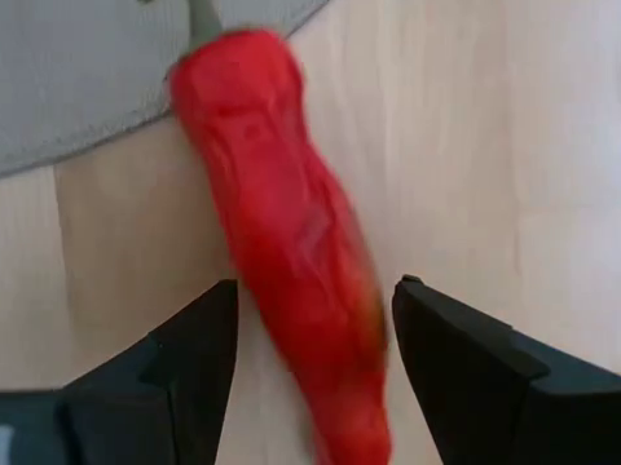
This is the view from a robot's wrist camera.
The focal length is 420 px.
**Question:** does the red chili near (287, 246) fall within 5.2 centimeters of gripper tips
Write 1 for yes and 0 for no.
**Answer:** 1

